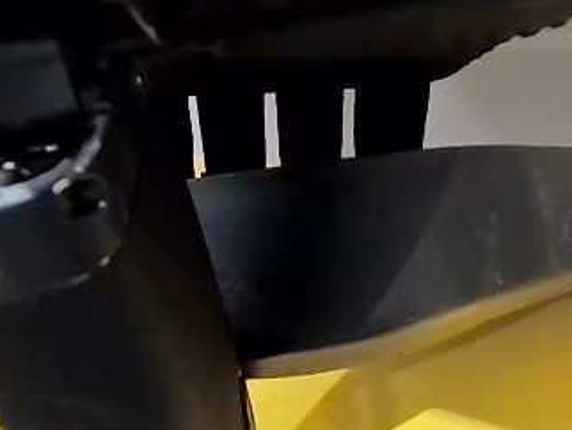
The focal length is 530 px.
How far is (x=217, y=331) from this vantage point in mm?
75

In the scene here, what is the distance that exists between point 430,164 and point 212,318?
6.6 centimetres

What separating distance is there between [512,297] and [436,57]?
2.35 inches

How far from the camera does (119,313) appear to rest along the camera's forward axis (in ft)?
0.20

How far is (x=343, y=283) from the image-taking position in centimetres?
10.3

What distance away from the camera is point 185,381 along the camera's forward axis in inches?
2.75

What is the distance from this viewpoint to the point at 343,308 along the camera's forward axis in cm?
10.1

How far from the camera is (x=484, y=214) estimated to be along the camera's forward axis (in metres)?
0.12

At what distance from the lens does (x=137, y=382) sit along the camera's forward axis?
0.07m

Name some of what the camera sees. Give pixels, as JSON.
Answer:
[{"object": "black plastic box", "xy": [425, 246]}]

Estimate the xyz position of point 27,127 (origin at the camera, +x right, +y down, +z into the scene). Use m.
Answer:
(-0.029, -0.010, 0.059)

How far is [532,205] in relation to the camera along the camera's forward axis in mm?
136

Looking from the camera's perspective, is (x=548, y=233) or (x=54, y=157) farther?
(x=548, y=233)

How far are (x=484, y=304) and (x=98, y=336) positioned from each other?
8.3 cm

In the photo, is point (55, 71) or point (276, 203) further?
point (276, 203)

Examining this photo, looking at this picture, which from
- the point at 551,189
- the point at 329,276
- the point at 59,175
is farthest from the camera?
the point at 551,189

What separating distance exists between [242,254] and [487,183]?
6.2 centimetres

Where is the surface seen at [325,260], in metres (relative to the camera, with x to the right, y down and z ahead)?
(0.008, 0.009, 0.104)
